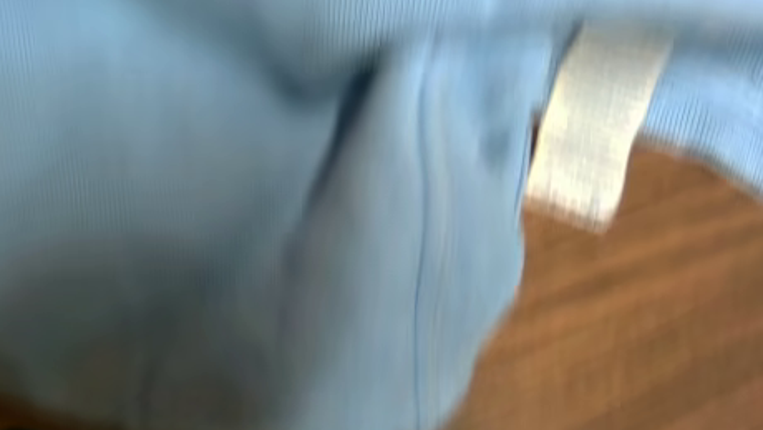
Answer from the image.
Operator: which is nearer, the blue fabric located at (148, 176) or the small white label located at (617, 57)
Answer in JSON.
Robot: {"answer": "blue fabric"}
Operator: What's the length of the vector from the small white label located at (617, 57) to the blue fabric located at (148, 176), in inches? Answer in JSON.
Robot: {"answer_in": 4.5}
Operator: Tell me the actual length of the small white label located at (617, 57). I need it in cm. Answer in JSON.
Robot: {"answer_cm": 4.8}
